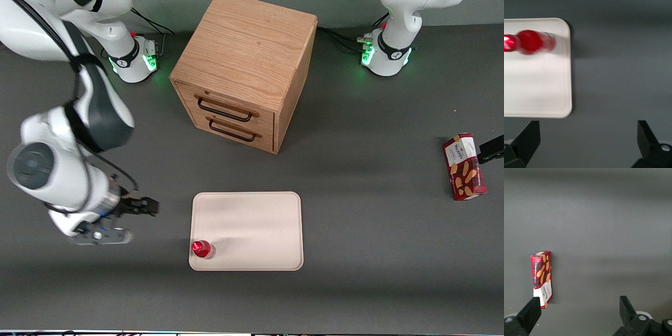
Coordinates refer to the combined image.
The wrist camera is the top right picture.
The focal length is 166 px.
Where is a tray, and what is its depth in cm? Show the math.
Pixel: (513, 88)
Endpoints: (515, 19), (515, 117)
Span in the image = 117 − 19 = 98 px
Real span ≈ 27.1 cm
Distance from the camera = focal length × real span ÷ span in the image = 166 × 27.1 ÷ 98 = 45.9 cm
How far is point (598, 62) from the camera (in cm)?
43.9
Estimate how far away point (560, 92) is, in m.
0.453
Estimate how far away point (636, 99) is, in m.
0.450
